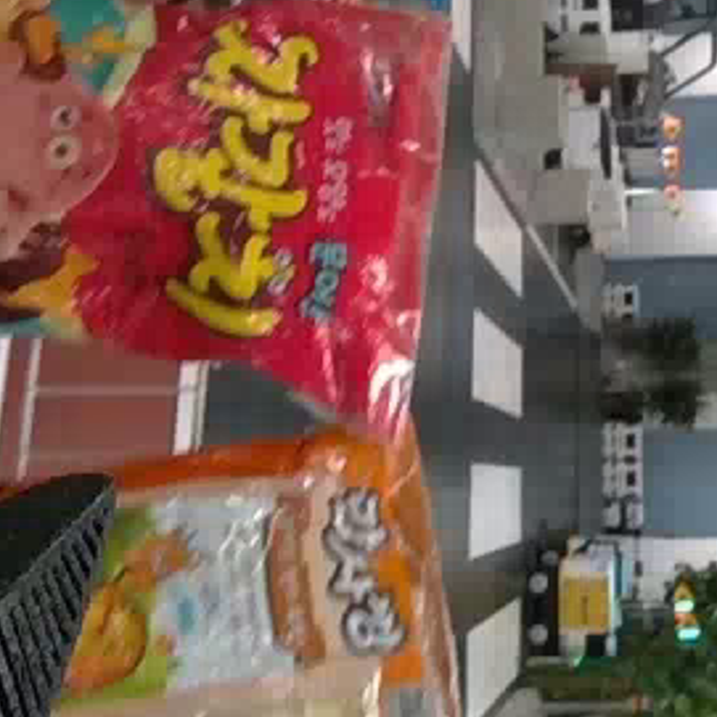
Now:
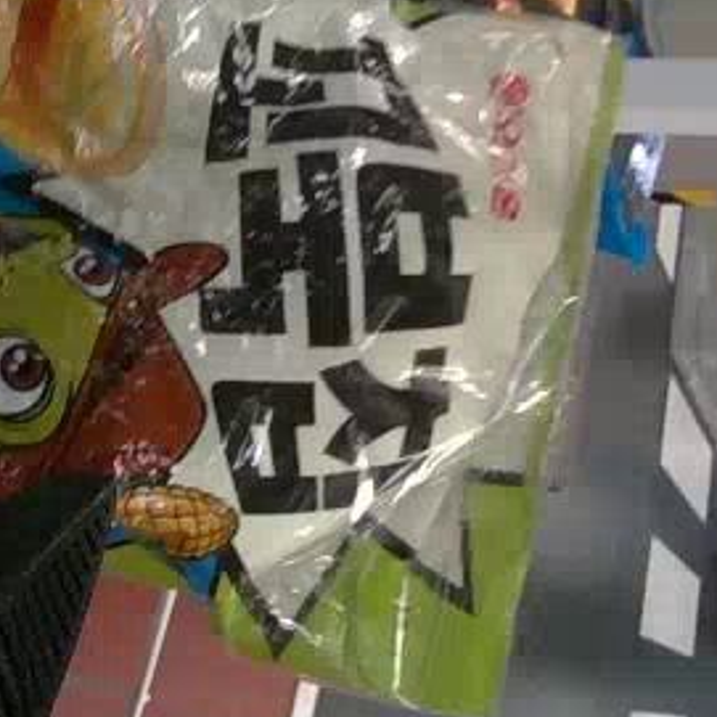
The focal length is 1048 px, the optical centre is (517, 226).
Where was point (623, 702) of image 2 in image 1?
[463, 453]
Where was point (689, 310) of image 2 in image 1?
[488, 98]
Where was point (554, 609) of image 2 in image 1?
hidden
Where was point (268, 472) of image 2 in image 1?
out of view
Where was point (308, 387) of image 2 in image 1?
out of view
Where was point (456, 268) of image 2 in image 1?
out of view
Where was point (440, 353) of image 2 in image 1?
out of view
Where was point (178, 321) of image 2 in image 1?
out of view
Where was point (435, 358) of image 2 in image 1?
out of view
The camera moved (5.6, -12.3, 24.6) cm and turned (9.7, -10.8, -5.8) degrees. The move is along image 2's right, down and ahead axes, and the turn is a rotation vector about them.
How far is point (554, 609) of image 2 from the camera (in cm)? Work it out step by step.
In image 1: hidden, so can't triangulate
Depth ≈ 414.5 cm
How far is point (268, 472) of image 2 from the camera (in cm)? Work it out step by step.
In image 1: out of view, so can't triangulate
Depth ≈ 19.9 cm
